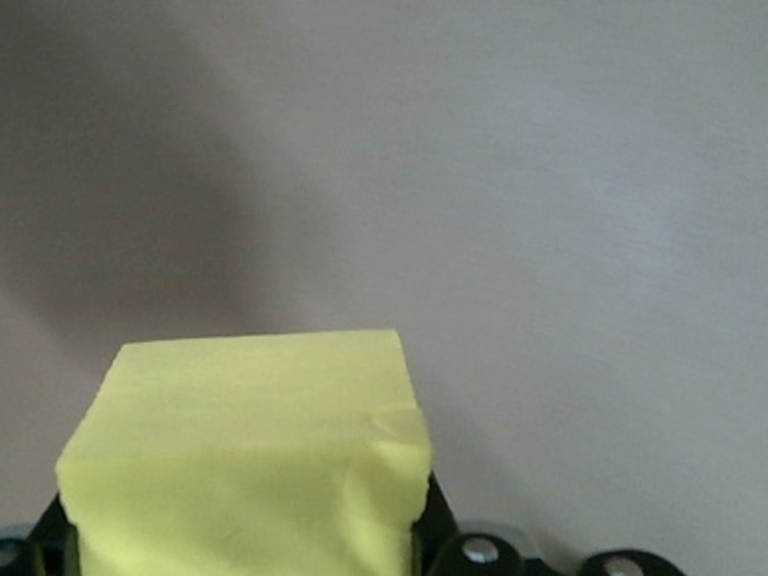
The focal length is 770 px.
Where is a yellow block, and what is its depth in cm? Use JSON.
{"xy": [244, 474], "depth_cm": 12.6}
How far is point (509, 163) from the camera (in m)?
0.246
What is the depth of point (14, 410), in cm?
26.9
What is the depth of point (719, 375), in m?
0.262
